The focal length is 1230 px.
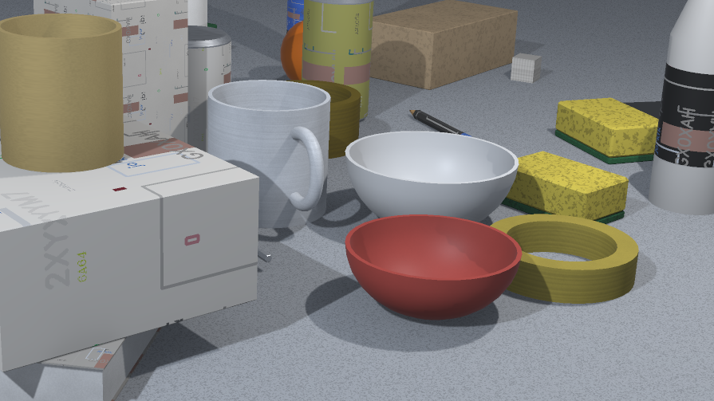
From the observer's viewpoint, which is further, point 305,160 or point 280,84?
point 280,84

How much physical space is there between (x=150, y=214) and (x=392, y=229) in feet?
0.722

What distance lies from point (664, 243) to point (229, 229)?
1.243ft

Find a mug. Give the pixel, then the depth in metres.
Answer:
[275,144], 0.890 metres

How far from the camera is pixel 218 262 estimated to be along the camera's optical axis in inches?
27.33

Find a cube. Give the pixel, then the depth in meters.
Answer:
[526,68], 1.373 meters

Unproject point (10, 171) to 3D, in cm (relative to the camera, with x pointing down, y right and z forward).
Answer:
(-1.6, -19.2, 68.3)

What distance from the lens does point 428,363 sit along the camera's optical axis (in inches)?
28.25

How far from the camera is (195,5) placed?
1018 millimetres

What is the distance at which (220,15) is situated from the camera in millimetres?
1652

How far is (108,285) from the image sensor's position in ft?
2.132

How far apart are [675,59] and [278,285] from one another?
14.72 inches

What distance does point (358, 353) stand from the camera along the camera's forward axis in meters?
0.725

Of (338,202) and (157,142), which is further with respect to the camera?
(338,202)

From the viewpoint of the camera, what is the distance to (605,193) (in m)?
0.940

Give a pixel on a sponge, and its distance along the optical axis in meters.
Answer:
(607, 130), 1.096 meters

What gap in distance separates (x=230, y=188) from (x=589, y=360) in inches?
9.32

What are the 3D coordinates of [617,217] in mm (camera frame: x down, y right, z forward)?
(13, 204, 962)

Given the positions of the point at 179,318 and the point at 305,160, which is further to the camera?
the point at 305,160

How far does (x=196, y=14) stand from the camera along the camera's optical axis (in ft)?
3.352
